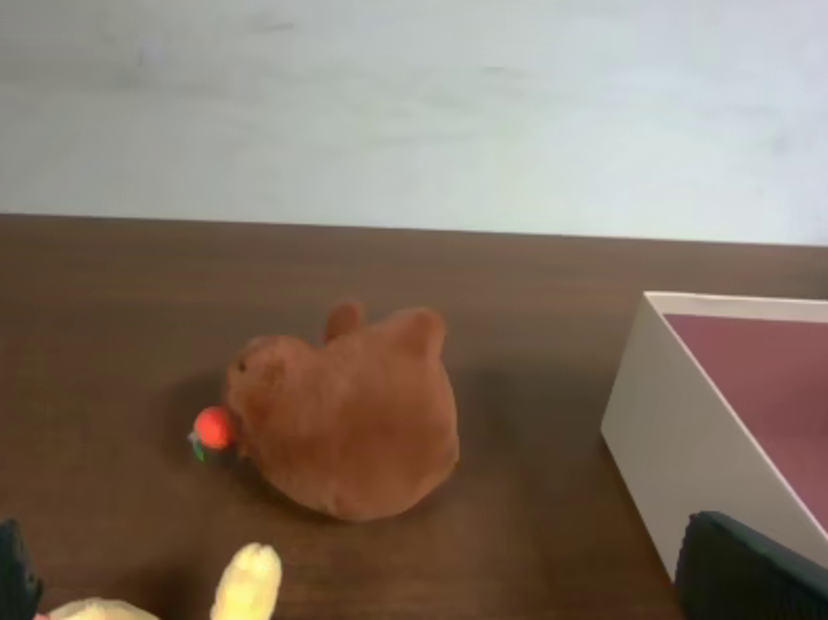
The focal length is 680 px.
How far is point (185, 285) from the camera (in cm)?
51.1
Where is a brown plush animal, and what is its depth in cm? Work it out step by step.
Position in the image: (340, 405)
Endpoints: (240, 425), (452, 399)
Apparent size = √((452 - 240)² + (425 - 399)²) = 214 px
Real size ≈ 9.7 cm
Depth = focal length × real size / apparent size = 680 × 9.7 / 214 = 30.8 cm
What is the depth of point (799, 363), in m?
0.367
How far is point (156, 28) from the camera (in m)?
0.538
